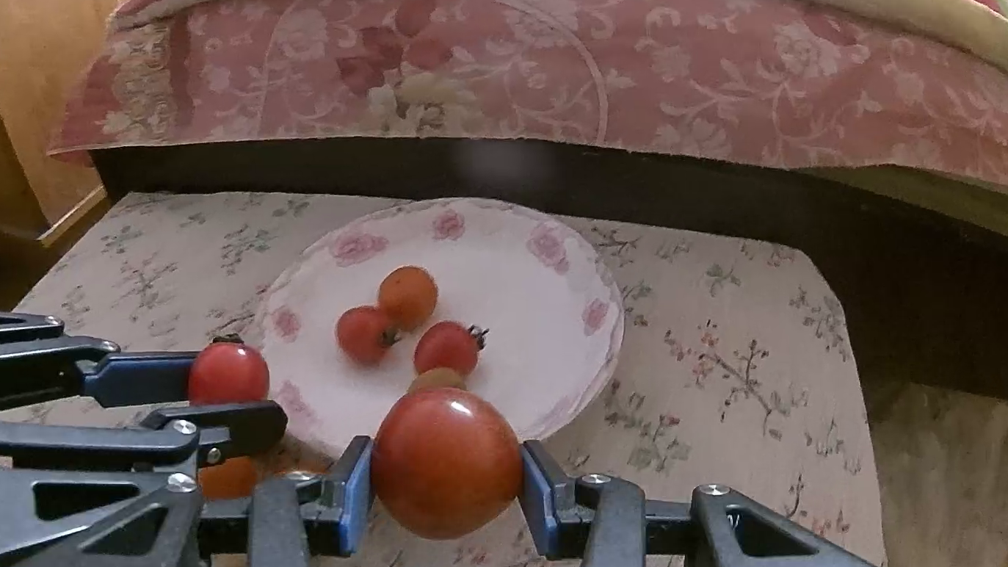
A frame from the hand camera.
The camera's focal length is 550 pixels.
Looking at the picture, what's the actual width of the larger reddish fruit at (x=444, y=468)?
1.4 inches.
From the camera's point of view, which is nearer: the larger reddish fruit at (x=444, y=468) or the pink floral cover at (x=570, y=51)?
The larger reddish fruit.
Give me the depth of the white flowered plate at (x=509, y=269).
12.1 inches.
